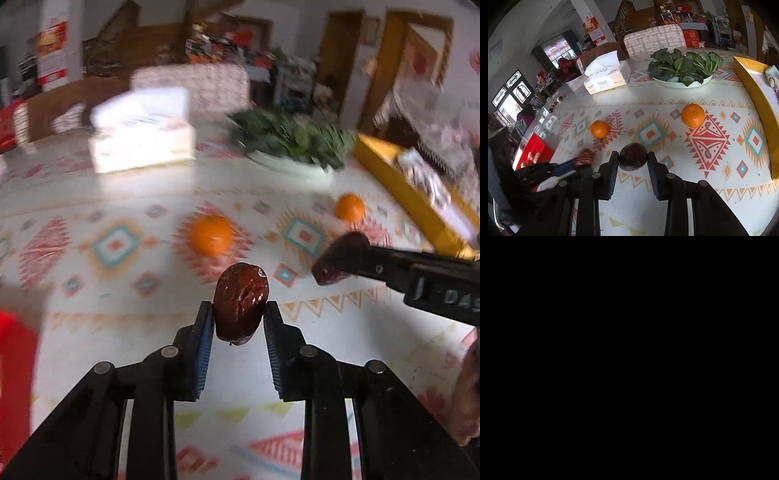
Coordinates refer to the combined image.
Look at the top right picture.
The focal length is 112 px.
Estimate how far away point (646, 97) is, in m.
0.241
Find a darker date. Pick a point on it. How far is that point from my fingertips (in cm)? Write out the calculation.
Where the fingertips would meet: pixel (632, 156), depth ≈ 12.9 cm
Darker date: pixel (633, 159), depth ≈ 10.3 cm
Ahead = object depth − fingertip depth = 10.3 − 12.9 = -2.6 cm
Right of the fingertips ≈ 0.0 cm
Down from the fingertips ≈ -0.4 cm
Distance = √(ahead² + right² + down²) = √((-2.6)² + 0.0² + (-0.4)²) = 2.6 cm
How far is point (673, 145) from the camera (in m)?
0.149
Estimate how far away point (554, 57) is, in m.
3.969
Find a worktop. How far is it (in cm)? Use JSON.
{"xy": [670, 98], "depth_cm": 21.2}
